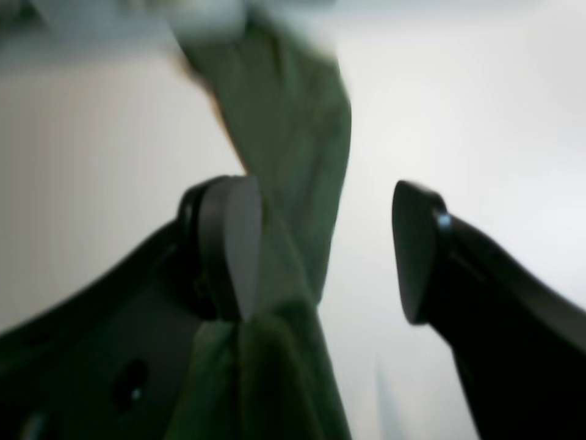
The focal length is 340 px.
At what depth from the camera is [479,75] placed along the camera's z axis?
24.6 cm

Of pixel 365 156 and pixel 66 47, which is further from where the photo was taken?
pixel 66 47

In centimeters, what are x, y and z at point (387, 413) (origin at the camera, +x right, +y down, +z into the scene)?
(5.6, 11.4, 19.2)

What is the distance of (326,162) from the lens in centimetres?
24.2

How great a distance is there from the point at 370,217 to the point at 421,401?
120 millimetres

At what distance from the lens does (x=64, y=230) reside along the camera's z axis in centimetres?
28.3

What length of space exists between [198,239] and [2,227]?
30.3 centimetres

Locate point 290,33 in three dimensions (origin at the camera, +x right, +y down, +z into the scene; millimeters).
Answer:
(-1, -174, 313)

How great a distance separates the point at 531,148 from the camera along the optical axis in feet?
0.745

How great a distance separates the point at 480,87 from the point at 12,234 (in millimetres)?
389

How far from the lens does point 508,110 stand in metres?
0.232

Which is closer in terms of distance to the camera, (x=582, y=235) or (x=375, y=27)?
(x=582, y=235)

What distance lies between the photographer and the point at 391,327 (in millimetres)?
209

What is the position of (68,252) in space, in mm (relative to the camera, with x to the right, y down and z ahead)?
(-172, 25, 274)

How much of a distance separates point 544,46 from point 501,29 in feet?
0.117

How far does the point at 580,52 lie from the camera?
0.226 metres

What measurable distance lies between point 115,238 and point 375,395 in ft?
0.719

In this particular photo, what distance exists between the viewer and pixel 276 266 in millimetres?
219

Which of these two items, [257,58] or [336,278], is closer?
[336,278]

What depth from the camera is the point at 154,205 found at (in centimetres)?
27.5

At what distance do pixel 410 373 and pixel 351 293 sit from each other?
60mm
